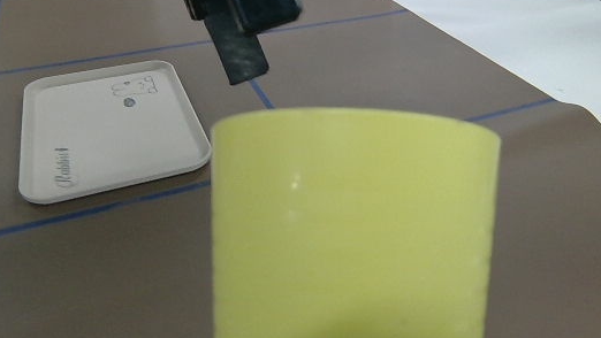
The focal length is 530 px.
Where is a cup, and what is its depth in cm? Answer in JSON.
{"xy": [354, 213], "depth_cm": 9.5}
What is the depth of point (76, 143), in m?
0.696
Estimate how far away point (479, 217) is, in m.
0.106
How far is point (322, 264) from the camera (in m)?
0.096
